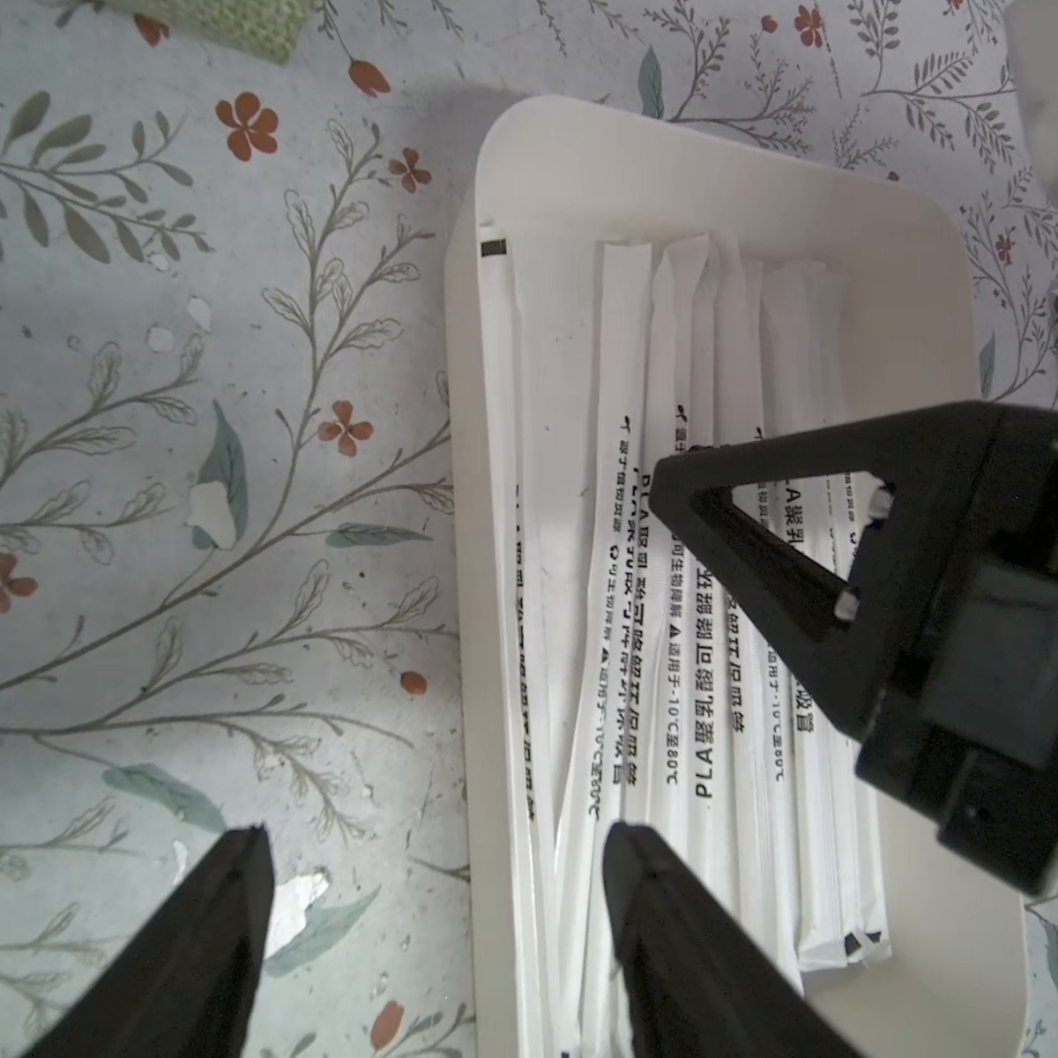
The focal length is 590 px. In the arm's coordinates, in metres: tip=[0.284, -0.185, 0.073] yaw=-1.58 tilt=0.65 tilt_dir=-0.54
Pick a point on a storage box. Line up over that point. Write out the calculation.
Storage box: at (609, 174)
Where the gripper would land: (365, 746)
Error right in the picture: about 0.064 m
Error up in the picture: about 0.150 m
Picture right, in the arm's axes = (cos(yaw), sin(yaw)) = (cos(-1.58), sin(-1.58)) = (-0.009, -1.000)
Picture up, in the arm's axes = (-sin(yaw), cos(yaw)) = (1.000, -0.009)
Move = error right * picture right + error up * picture up = 0.064 * (-0.009, -1.000) + 0.150 * (1.000, -0.009) = (0.149, -0.065) m
Goal = tip + move = (0.284, -0.185) + (0.149, -0.065) = (0.433, -0.250) m
Length of the move = sqrt(0.149^2 + (-0.065)^2) = 0.163 m
Lined up before the move (within 0.02 m)? 0.163 >= 0.02, so no
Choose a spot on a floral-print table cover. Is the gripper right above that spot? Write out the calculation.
Floral-print table cover: at (74, 288)
Where the gripper would land: (365, 746)
Error right in the picture: about -0.070 m
Error up in the picture: about 0.106 m
Picture right, in the arm's axes = (cos(yaw), sin(yaw)) = (cos(-1.58), sin(-1.58)) = (-0.009, -1.000)
Picture up, in the arm's axes = (-sin(yaw), cos(yaw)) = (1.000, -0.009)
Move = error right * picture right + error up * picture up = -0.070 * (-0.009, -1.000) + 0.106 * (1.000, -0.009) = (0.107, 0.069) m
Goal = tip + move = (0.284, -0.185) + (0.107, 0.069) = (0.391, -0.116) m
Length of the move = sqrt(0.107^2 + 0.069^2) = 0.127 m
Lined up (within 0.02 m)? 0.127 >= 0.02, so no
